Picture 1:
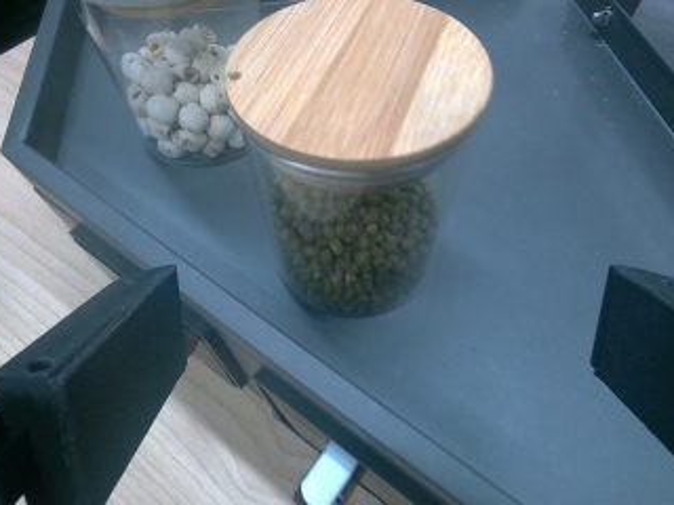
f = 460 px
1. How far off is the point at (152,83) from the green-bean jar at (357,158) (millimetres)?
106
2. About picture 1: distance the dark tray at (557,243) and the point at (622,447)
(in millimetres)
73
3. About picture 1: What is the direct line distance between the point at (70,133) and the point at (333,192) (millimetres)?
159
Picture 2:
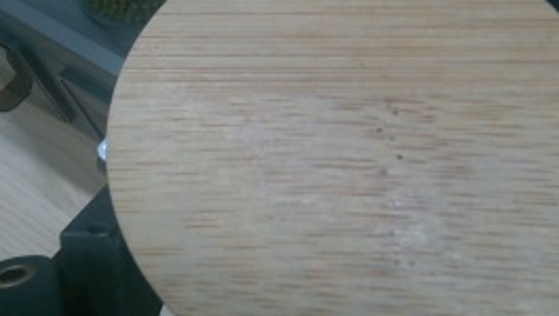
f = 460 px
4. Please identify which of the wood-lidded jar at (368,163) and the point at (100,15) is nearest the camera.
wood-lidded jar at (368,163)
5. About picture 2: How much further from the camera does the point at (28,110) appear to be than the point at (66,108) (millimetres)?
54
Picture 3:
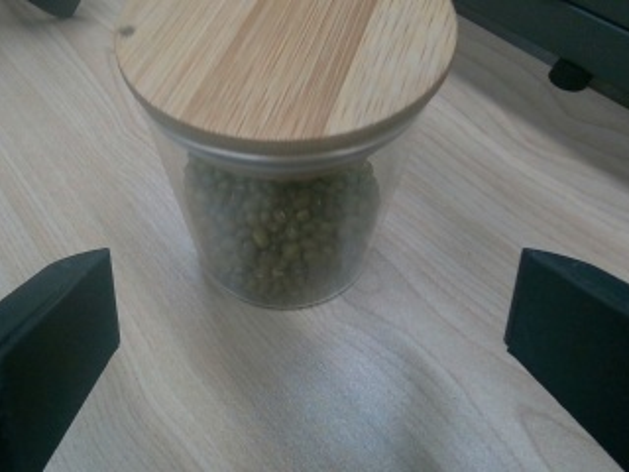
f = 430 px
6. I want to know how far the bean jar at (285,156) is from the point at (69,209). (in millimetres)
107
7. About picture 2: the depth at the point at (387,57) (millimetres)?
57
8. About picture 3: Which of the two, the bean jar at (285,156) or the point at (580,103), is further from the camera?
point at (580,103)
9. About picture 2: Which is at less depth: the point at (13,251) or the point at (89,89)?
point at (89,89)
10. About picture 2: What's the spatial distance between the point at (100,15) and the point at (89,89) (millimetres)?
37
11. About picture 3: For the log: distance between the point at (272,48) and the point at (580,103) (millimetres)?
147
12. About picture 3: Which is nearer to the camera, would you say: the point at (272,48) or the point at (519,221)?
point at (272,48)
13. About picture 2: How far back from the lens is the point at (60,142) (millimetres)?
318
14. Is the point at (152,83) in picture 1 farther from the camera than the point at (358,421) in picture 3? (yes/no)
Yes.
